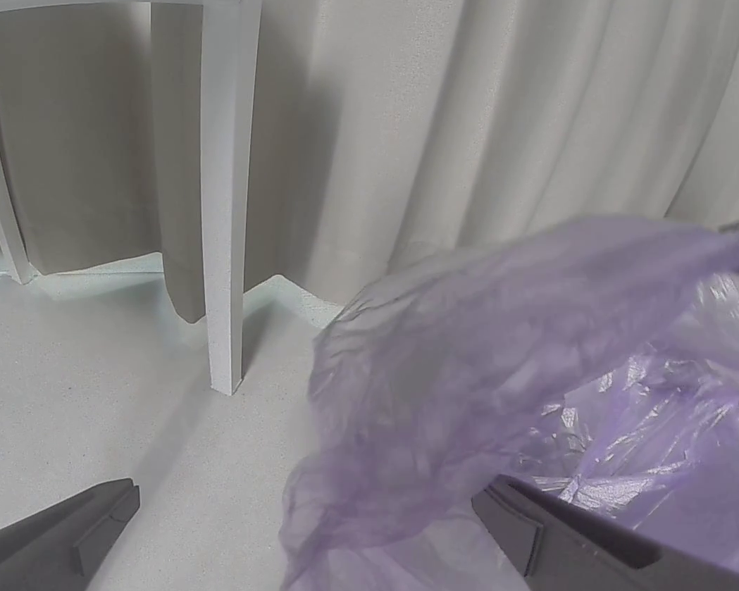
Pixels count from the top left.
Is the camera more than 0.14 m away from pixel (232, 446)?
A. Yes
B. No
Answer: A. Yes
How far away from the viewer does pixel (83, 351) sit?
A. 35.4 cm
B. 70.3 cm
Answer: A. 35.4 cm
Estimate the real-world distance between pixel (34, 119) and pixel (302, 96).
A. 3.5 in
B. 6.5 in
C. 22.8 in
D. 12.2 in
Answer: D. 12.2 in
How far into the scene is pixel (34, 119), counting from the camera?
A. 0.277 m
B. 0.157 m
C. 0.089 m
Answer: A. 0.277 m
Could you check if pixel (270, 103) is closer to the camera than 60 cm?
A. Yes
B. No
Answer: A. Yes
